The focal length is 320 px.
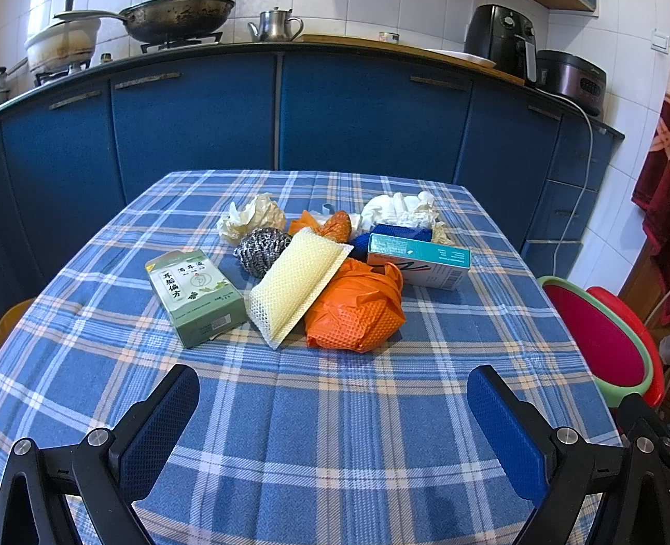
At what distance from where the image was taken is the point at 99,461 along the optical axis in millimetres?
51

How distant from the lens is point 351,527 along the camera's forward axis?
0.420 feet

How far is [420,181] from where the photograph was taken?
0.535m

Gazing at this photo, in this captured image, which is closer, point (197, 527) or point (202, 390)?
point (197, 527)

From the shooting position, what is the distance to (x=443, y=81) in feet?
2.058

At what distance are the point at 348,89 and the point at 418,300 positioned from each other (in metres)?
0.534

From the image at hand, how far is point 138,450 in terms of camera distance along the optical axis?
0.202ft

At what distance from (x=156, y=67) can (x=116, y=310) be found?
552 mm

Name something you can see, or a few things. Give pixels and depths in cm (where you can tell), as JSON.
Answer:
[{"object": "blue plaid cloth", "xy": [292, 465], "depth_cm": 15.6}, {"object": "teal-and-white box", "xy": [419, 262], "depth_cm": 26.1}, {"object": "orange crumpled bag", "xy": [357, 312], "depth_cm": 21.2}, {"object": "yellow mesh sponge", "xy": [294, 281]}, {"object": "green box", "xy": [196, 299], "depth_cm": 22.2}, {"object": "steel scourer", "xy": [261, 247], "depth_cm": 26.7}]

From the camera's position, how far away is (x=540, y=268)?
109.0cm

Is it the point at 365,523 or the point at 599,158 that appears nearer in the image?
the point at 365,523

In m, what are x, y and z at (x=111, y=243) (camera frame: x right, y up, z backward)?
(-0.271, 0.035, -0.318)

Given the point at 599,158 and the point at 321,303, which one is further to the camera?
the point at 599,158

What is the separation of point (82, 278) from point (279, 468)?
0.280 meters

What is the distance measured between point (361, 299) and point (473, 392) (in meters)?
0.121

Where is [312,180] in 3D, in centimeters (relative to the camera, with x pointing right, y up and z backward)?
(-3.7, 14.9, -50.3)

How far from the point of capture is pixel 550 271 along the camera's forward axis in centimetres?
112.0

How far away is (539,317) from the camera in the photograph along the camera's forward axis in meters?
0.270
